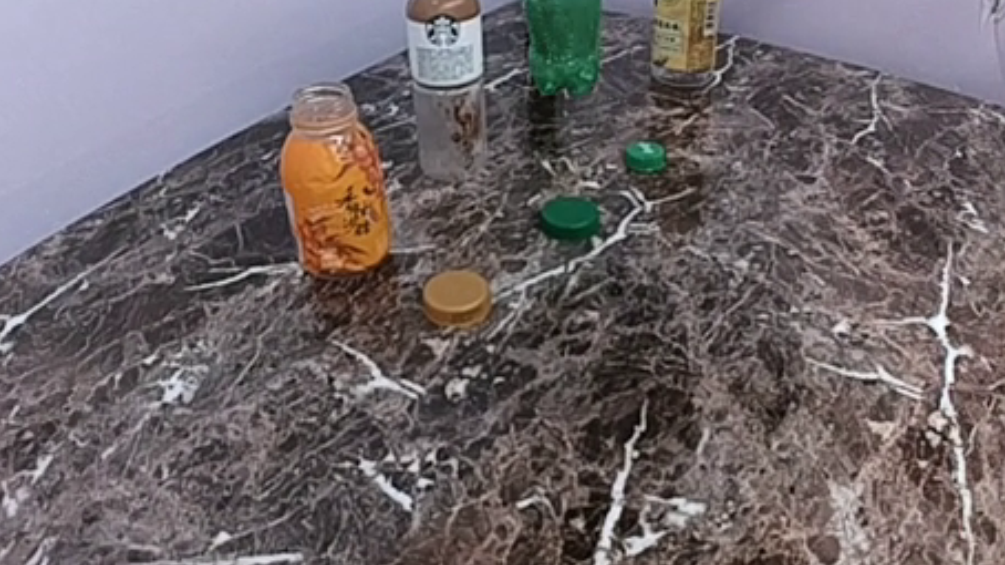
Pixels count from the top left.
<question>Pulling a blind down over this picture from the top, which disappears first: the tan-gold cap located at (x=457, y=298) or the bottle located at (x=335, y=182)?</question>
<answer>The bottle.</answer>
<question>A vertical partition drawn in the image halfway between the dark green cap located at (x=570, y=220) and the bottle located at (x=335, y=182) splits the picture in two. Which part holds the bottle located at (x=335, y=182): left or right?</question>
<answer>Left.</answer>
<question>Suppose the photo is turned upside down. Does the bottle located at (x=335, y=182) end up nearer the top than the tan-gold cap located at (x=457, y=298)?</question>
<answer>No.</answer>
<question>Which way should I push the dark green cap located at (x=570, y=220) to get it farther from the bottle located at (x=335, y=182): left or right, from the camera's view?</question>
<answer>Right.</answer>
